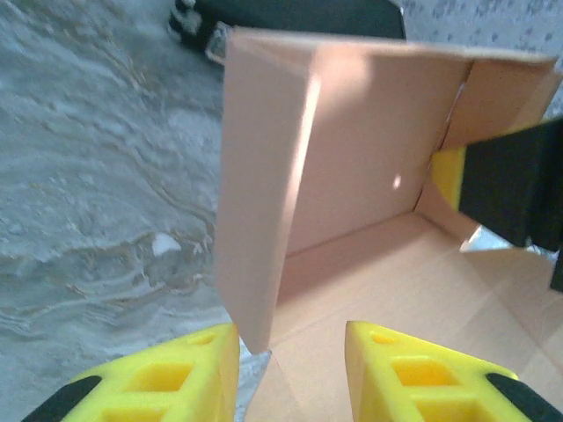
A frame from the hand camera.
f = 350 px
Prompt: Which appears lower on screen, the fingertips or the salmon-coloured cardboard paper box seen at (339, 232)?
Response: the fingertips

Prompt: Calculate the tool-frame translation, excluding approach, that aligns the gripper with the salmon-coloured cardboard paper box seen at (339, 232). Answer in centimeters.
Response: right by 2.8 cm and down by 2.6 cm

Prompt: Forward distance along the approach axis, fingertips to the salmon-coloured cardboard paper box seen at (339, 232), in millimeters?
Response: 108 mm

